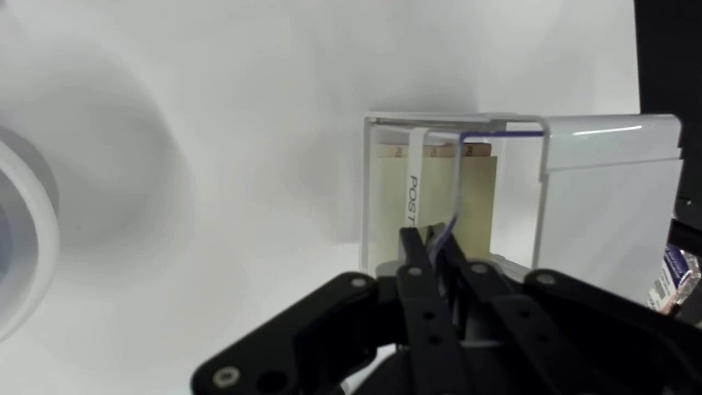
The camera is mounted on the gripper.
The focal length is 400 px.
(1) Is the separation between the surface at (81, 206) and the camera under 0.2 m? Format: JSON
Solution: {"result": false}
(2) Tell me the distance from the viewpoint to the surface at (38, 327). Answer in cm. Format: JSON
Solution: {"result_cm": 25.2}
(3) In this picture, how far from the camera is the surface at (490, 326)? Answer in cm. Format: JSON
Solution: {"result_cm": 10.5}
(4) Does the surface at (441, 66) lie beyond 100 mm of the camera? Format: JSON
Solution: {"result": true}
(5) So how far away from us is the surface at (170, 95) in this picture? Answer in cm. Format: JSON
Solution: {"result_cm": 24.6}
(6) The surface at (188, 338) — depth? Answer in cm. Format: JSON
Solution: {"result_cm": 28.7}
